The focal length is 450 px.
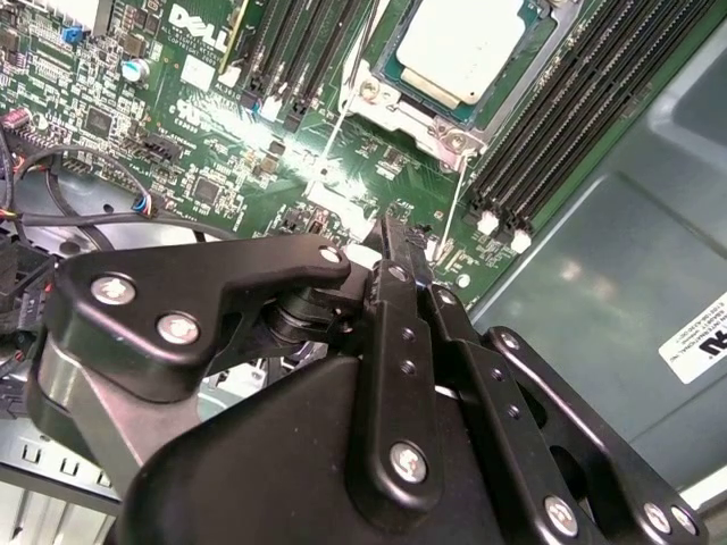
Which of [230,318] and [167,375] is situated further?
[230,318]

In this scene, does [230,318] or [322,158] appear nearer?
[230,318]

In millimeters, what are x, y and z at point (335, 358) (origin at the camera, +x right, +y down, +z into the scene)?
(-5, 17, 89)

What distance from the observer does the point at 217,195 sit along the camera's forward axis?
0.236m

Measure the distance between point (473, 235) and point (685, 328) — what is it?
0.115 m

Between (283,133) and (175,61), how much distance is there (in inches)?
2.22

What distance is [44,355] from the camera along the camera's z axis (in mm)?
70

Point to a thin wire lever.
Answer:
[451,211]

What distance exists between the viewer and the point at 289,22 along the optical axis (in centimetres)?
18.8

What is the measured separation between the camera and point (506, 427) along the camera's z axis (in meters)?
0.080

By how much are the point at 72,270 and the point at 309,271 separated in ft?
0.161

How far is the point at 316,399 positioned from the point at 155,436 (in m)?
0.025

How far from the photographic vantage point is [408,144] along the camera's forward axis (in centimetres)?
21.7

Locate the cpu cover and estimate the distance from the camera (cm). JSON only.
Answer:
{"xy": [415, 112], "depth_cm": 20.4}

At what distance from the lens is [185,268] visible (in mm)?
83

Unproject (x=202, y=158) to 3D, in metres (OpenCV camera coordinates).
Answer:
(-0.080, -0.056, 0.225)

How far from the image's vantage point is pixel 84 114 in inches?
8.47

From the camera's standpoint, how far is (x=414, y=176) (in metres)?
0.225

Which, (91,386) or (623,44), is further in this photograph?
(623,44)
